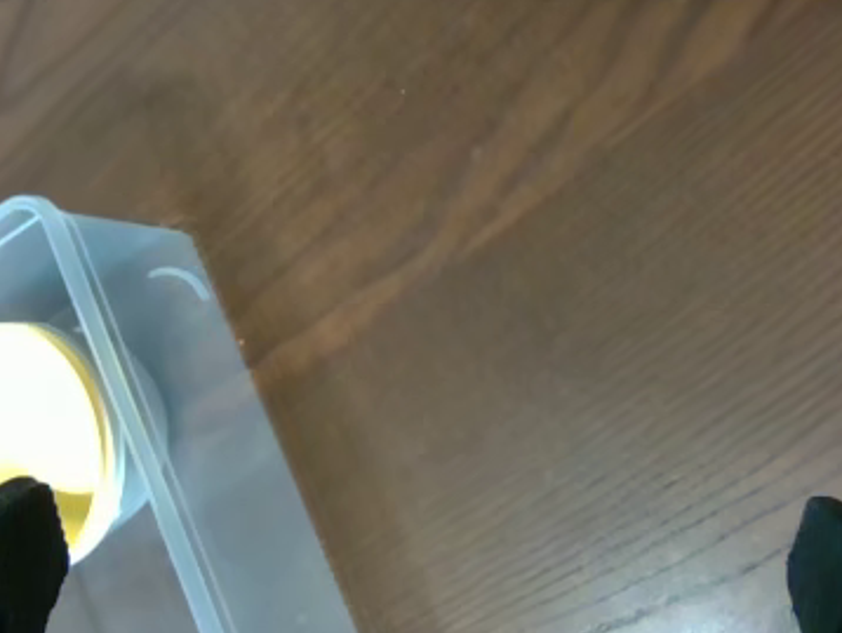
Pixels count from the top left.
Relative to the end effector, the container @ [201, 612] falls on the left.
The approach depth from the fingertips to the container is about 12.6 centimeters.
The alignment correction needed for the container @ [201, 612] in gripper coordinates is 7.8 centimeters to the left and 15.4 centimeters down.
